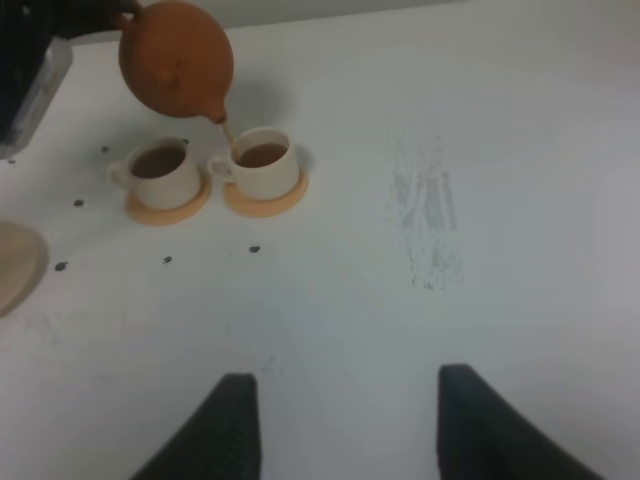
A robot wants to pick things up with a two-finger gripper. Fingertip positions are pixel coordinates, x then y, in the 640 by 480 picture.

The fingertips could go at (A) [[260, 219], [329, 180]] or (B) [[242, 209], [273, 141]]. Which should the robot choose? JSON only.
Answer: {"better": "B", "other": "slips"}

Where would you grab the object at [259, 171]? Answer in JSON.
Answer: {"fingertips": [[226, 197], [305, 154]]}

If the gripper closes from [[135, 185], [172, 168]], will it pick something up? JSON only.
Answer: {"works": false, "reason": "too_narrow"}

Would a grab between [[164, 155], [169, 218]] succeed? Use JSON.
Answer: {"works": true}

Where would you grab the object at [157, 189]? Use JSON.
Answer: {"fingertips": [[108, 197], [198, 157]]}

